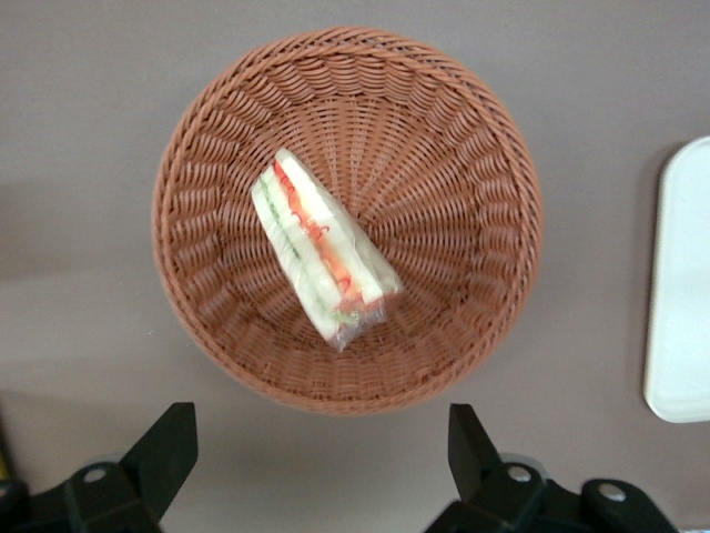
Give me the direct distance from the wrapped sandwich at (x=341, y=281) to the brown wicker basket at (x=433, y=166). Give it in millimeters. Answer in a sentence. The distance of the wrapped sandwich at (x=341, y=281) from the brown wicker basket at (x=433, y=166) is about 142 mm.
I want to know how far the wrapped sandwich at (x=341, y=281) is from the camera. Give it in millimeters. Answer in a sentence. The wrapped sandwich at (x=341, y=281) has a depth from the camera of 264 mm.
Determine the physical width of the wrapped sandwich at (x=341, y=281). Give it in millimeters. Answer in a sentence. Side to side, the width of the wrapped sandwich at (x=341, y=281) is about 57 mm.
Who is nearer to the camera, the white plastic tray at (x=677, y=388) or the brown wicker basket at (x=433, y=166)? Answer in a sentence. Looking at the white plastic tray at (x=677, y=388) and the brown wicker basket at (x=433, y=166), what sits nearer the lens is the brown wicker basket.
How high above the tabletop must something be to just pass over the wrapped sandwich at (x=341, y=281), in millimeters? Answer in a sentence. The top of the wrapped sandwich at (x=341, y=281) is 130 mm above the tabletop.
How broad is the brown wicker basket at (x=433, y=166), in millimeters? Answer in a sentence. The width of the brown wicker basket at (x=433, y=166) is 286 mm.
